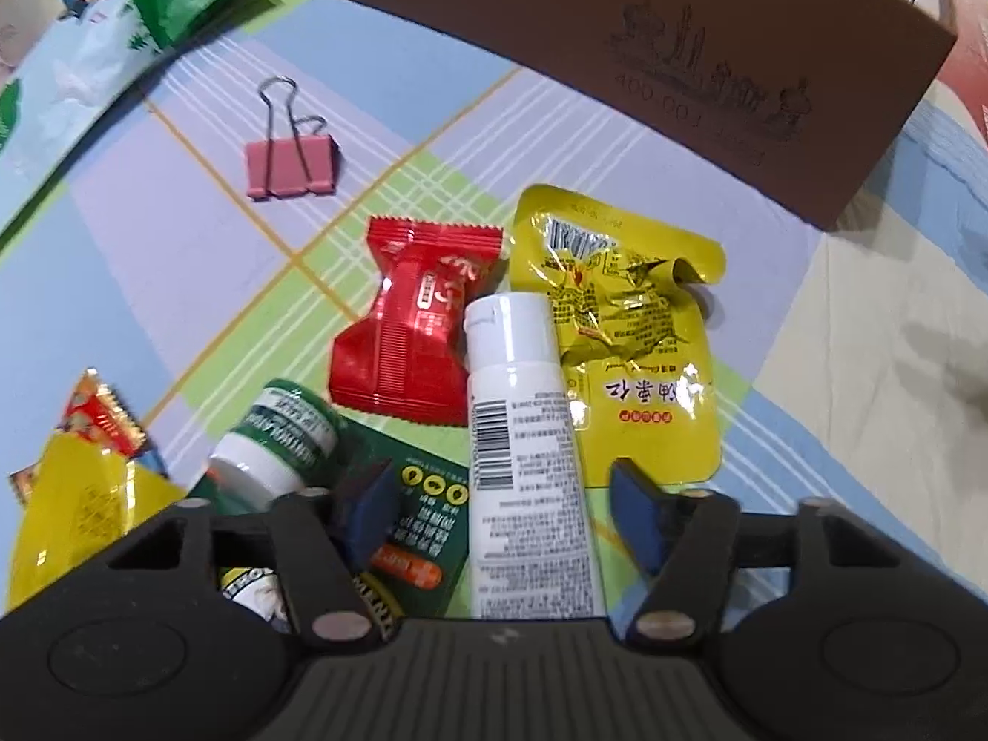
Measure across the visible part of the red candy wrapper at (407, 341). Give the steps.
True span ≈ 7.0 cm
Edge pixels: (393, 416), (431, 222)
Span in pixels = sqrt((431 - 393)^2 + (416 - 222)^2) = 198 px
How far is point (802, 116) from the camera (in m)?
0.184
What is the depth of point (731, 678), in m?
0.048
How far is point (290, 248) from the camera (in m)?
0.214
